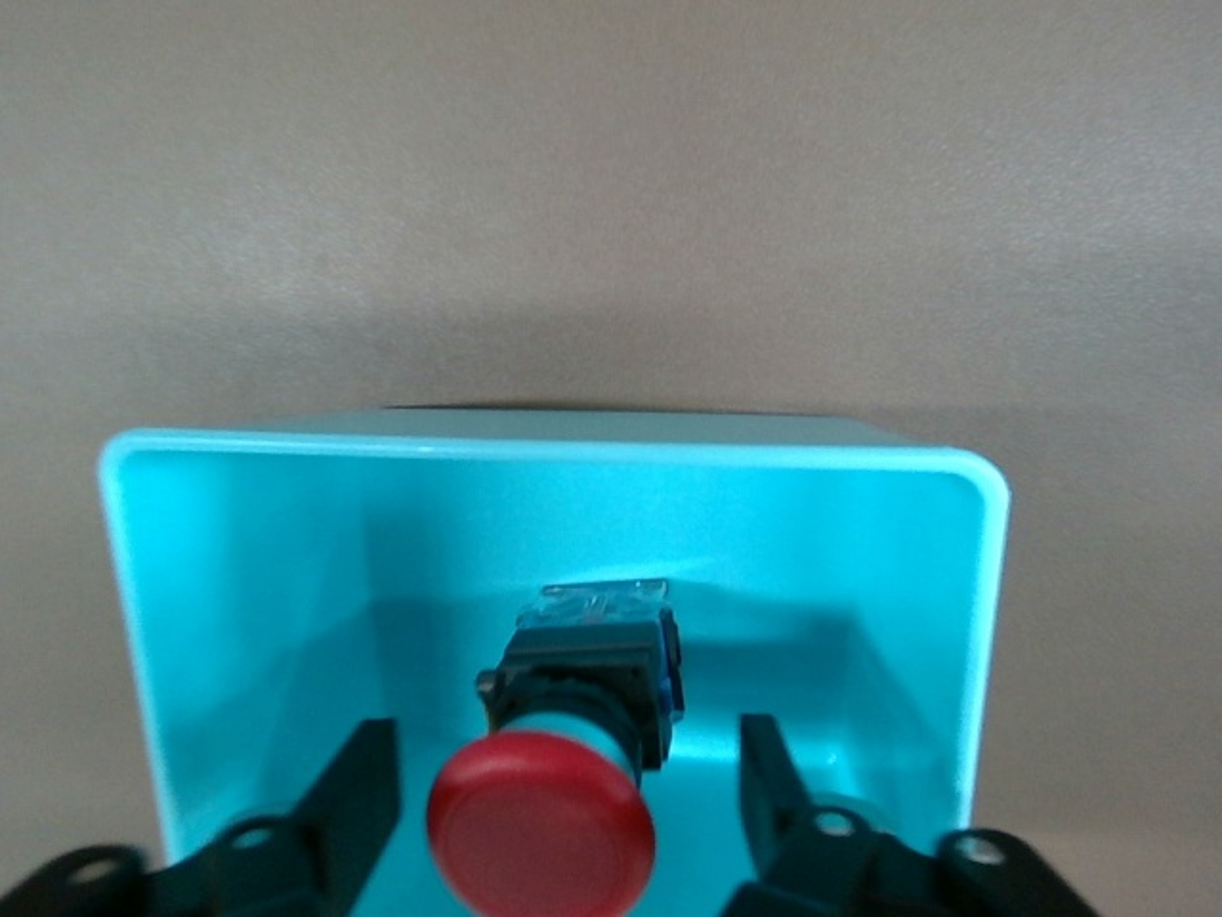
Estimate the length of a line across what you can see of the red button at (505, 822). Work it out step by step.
Actual size ≈ 3.6 cm
Edge pixels: (426, 822), (652, 822)
Apparent size = 652 - 426 = 226 px
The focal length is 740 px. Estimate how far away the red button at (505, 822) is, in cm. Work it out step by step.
Depth = focal length * actual size / apparent size = 740 * 3.6 / 226 = 11.8 cm
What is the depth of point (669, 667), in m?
0.160
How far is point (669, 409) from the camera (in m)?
0.176
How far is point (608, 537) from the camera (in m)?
0.185
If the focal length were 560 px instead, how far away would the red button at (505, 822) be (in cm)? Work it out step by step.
Depth = focal length * actual size / apparent size = 560 * 3.6 / 226 = 8.9 cm
